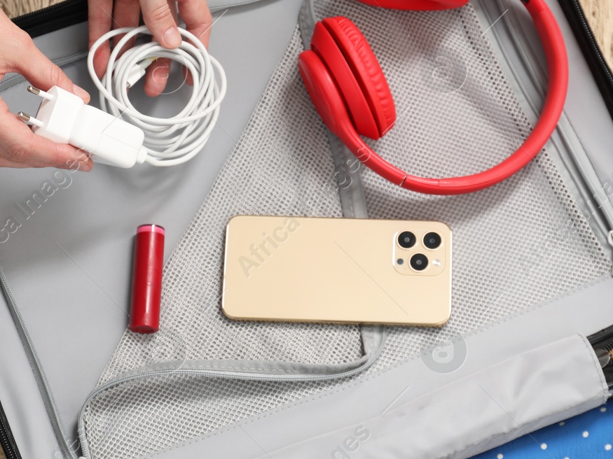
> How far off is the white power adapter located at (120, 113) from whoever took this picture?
roughly 0.655 meters
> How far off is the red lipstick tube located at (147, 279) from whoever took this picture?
roughly 0.637 meters
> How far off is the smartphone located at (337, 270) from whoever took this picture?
roughly 0.666 meters
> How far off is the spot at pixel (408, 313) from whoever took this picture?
roughly 0.661 meters
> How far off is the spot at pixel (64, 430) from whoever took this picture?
roughly 0.641 meters
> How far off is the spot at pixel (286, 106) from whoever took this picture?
roughly 0.678 meters
